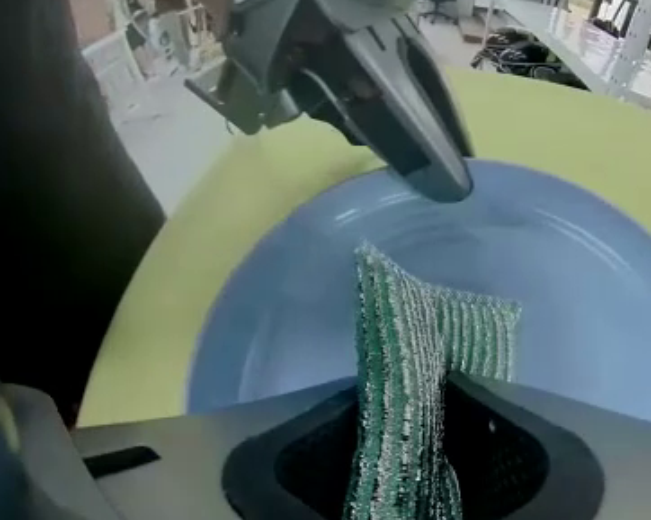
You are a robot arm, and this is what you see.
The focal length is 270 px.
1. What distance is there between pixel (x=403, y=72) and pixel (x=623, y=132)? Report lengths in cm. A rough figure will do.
35 cm
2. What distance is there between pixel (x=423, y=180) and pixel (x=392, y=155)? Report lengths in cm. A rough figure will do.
2 cm
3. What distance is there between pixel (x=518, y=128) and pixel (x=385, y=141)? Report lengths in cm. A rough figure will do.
22 cm
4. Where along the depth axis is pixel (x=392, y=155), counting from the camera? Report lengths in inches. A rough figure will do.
5 in
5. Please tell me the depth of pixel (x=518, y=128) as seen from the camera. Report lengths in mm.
221 mm
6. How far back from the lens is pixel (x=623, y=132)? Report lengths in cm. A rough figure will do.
18 cm
